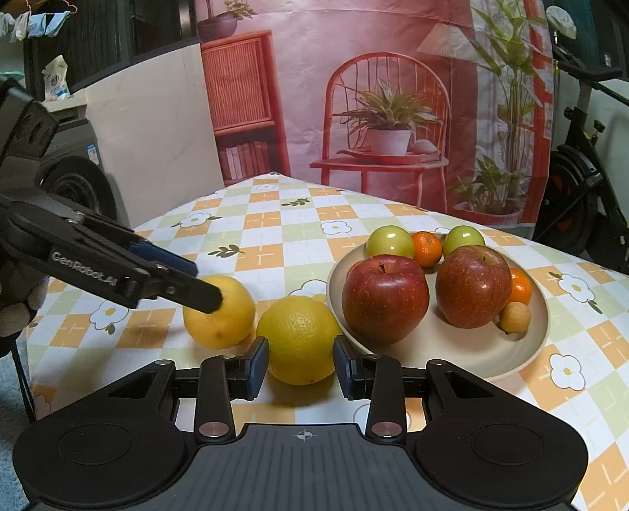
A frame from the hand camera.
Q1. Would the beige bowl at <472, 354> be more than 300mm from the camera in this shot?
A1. No.

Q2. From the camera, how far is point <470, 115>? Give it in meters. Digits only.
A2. 0.743

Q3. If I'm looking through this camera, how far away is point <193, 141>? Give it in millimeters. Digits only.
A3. 1073

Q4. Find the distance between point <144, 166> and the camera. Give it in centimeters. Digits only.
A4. 110.2

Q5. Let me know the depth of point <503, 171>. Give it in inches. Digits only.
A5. 33.0

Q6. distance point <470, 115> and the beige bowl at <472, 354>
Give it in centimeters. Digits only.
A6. 91.3

